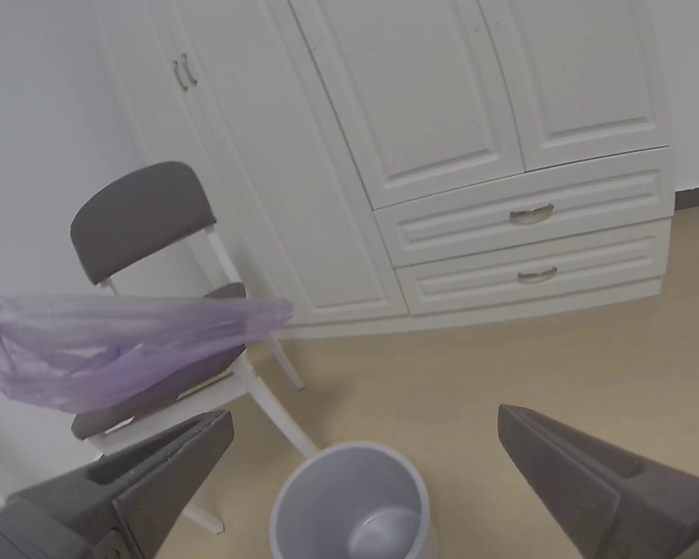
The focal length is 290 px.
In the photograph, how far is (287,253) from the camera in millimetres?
948

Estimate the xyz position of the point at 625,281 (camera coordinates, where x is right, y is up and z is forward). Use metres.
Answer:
(0.773, -0.012, 0.613)

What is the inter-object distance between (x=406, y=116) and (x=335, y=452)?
2.289ft

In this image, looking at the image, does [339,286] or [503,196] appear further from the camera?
[339,286]

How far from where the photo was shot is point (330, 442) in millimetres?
709

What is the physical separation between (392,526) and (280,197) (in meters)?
0.871

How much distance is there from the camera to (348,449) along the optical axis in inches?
16.63

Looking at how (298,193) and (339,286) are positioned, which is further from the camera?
(339,286)

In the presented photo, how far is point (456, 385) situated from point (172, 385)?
650 mm

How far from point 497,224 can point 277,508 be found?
744 millimetres

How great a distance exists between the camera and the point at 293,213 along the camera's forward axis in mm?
858

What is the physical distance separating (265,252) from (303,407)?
525 mm

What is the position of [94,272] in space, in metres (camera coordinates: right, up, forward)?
(-0.660, 0.013, 0.603)

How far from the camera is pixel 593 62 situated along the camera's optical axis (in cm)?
39.6

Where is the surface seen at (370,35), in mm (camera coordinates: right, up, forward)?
(44, 549, 528)

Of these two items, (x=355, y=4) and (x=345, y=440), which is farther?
(x=345, y=440)

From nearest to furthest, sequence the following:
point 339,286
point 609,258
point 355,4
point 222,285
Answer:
point 355,4 < point 609,258 < point 339,286 < point 222,285

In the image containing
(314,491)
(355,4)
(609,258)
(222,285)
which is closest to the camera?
(314,491)

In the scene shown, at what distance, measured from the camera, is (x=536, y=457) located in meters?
0.066

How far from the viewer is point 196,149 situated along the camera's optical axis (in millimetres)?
839

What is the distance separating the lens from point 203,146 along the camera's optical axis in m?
0.824

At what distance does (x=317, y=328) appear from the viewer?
111.4 cm

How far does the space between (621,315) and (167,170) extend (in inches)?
50.50
